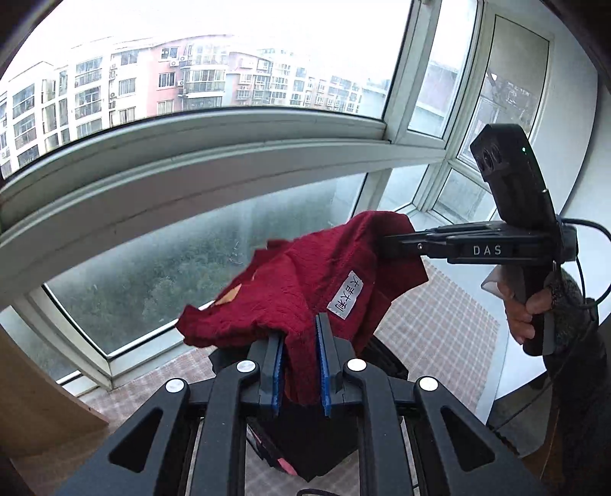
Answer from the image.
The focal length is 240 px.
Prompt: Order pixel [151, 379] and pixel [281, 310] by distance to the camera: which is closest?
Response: Pixel [281, 310]

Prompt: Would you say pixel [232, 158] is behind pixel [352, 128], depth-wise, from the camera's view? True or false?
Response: False

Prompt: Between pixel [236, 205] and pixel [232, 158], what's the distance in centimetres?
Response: Approximately 15.1 centimeters

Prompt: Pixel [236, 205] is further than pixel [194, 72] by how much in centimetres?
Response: Approximately 19.7 centimeters

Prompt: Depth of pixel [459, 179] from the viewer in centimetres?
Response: Approximately 103.6 centimeters

